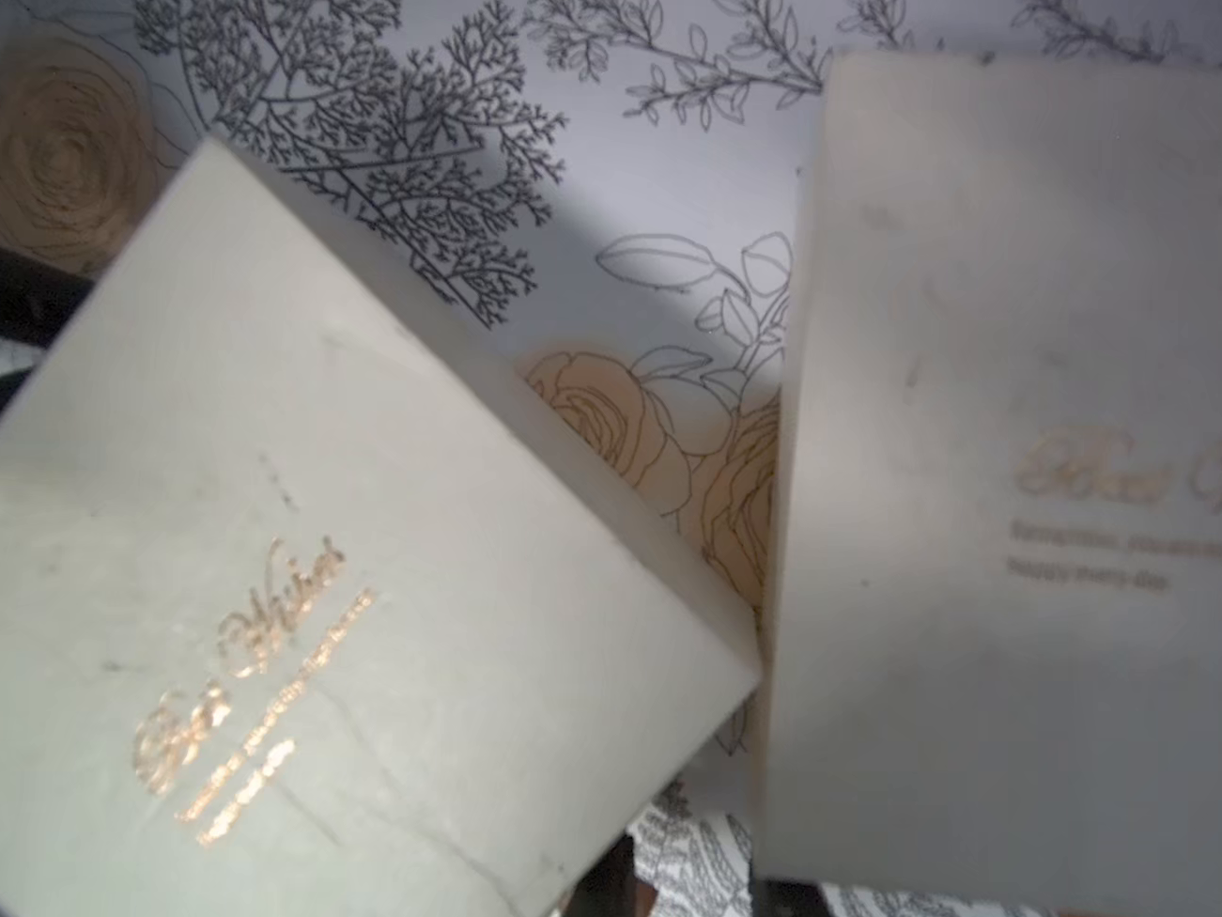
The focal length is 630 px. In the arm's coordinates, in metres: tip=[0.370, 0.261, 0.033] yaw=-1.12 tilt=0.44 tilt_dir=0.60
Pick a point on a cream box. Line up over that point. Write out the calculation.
Cream box: pixel (286, 663)
Going straight down, the gripper lands at: (696, 799)
Offset right in the picture ≈ -0.050 m
Offset up in the picture ≈ 0.031 m
Picture right, in the arm's axes = (cos(yaw), sin(yaw)) = (cos(-1.12), sin(-1.12)) = (0.436, -0.900)
Picture up, in the arm's axes = (-sin(yaw), cos(yaw)) = (0.900, 0.436)
Move = offset right · picture right + offset up · picture up = -0.050 · (0.436, -0.900) + 0.031 · (0.900, 0.436) = (0.006, 0.059) m
Target = tip + move = (0.370, 0.261) + (0.006, 0.059) = (0.376, 0.320) m
Length of the move = √(0.006² + 0.059²) = 0.059 m
Lined up already (within 0.02 m)? 0.059 ≥ 0.02, so no
